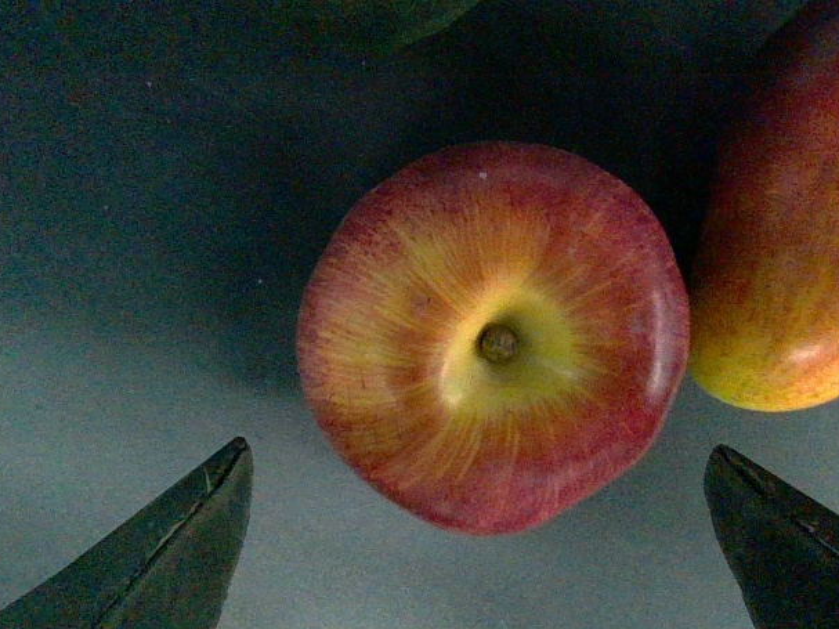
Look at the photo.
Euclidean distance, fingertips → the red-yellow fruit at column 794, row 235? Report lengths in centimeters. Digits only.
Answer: 9.0
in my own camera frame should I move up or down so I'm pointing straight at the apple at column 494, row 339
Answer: up
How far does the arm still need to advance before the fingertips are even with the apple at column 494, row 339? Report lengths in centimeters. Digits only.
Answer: 0.7
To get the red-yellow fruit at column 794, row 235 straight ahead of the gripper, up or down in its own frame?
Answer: up
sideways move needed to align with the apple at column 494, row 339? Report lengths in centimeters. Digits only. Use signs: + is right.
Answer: 0.3
